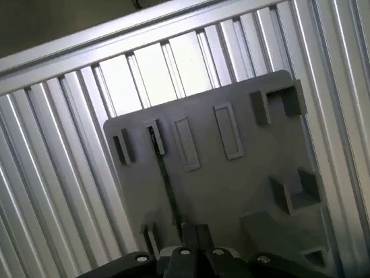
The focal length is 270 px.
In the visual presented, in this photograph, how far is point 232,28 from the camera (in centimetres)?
28.7

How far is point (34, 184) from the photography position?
29.5cm

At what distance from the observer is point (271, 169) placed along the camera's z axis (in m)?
0.29

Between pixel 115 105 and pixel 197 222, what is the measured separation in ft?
0.52

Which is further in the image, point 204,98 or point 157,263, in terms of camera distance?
point 204,98

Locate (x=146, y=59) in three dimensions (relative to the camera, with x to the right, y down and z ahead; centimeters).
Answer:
(-4.2, -8.6, 28.8)

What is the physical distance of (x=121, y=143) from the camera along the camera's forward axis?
26.3 cm

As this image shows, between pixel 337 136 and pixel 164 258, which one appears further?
pixel 337 136

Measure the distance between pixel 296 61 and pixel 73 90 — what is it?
0.24 meters

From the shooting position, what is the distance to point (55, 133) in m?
0.29

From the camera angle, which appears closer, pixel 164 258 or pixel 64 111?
pixel 164 258

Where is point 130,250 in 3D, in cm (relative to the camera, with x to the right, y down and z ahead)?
(-6.4, 13.1, 30.3)

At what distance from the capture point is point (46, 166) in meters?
0.29

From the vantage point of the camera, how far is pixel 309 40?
291 millimetres

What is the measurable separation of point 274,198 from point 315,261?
74 millimetres

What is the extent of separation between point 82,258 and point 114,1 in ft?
3.69

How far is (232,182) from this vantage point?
0.29m

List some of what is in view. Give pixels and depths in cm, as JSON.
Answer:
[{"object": "grey fixture plate", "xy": [230, 188], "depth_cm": 29.2}]
